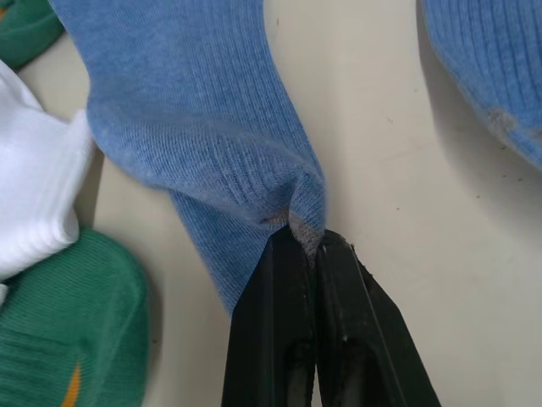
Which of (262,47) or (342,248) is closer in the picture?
(342,248)

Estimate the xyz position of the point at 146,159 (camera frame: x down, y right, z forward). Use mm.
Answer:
(-14, -40, 108)

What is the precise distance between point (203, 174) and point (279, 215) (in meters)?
0.025

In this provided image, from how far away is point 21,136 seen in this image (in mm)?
142

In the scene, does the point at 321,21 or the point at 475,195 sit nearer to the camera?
the point at 475,195

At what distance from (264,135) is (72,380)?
0.350 ft

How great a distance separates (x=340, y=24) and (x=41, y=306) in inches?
6.37

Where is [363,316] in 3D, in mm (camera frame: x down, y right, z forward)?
(21, 17, 61)

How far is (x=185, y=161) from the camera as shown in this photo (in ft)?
0.326

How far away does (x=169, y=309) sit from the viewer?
122 mm

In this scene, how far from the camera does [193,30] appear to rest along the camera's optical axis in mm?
135

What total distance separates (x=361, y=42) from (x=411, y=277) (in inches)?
3.67

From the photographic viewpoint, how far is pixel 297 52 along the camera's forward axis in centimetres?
13.8

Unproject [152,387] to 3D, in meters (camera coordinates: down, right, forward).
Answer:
(0.065, -0.042, 0.116)

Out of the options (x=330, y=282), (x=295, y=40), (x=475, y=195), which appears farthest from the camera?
(x=295, y=40)

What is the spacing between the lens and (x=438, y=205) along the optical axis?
0.112 m

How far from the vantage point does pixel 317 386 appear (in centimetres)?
10.0

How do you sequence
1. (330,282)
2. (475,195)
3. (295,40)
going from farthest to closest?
(295,40)
(475,195)
(330,282)

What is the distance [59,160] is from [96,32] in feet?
0.193

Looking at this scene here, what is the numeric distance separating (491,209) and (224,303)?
0.303ft

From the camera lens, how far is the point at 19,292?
125mm

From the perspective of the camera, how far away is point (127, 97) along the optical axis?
5.03 inches

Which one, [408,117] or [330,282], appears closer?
[330,282]
